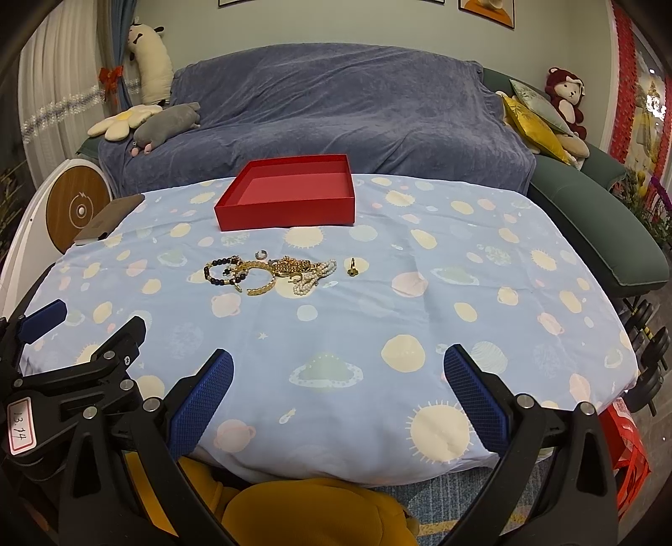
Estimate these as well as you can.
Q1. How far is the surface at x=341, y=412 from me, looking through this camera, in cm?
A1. 21.4 cm.

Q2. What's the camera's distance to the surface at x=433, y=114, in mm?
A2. 1118 mm.

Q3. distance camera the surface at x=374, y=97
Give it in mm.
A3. 1145 mm.

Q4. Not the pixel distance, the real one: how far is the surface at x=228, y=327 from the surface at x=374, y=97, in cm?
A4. 136.1 cm.

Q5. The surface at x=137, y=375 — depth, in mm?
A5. 221 mm.

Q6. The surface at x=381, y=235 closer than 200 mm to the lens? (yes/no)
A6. No.

